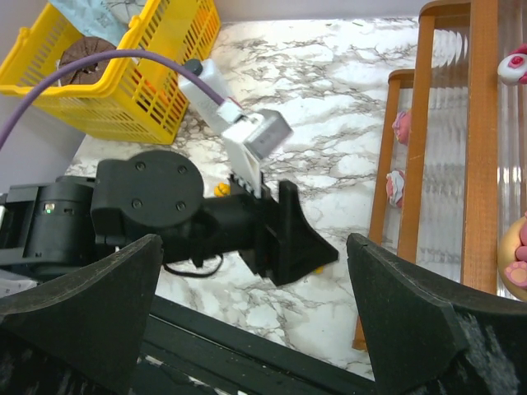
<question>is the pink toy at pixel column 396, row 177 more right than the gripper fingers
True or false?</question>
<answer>true</answer>
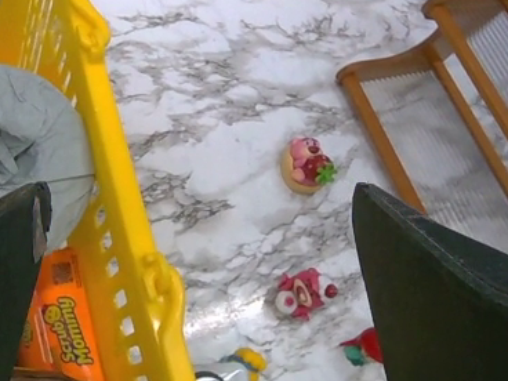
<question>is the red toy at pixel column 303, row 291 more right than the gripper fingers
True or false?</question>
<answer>true</answer>
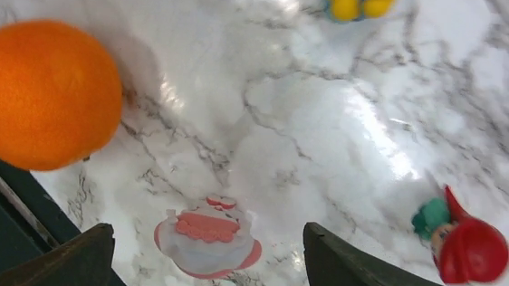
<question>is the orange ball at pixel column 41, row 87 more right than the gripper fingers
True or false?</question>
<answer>false</answer>
